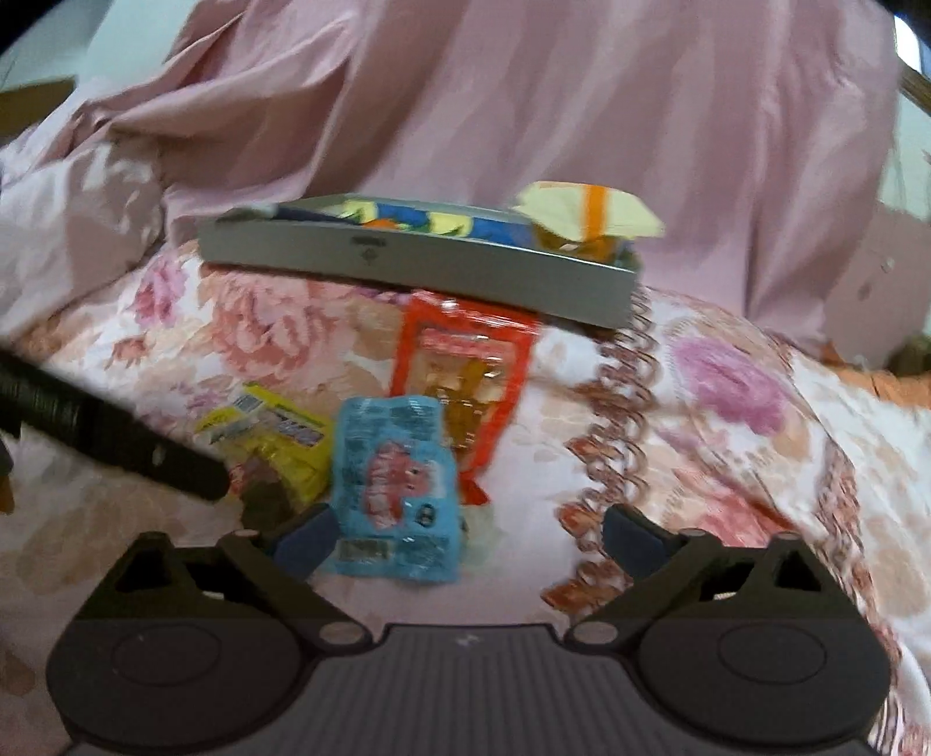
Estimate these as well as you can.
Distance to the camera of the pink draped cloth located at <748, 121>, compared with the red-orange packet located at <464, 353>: farther.
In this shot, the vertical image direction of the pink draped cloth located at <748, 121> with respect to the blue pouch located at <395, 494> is up.
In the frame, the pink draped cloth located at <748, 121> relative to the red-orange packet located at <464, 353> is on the right.
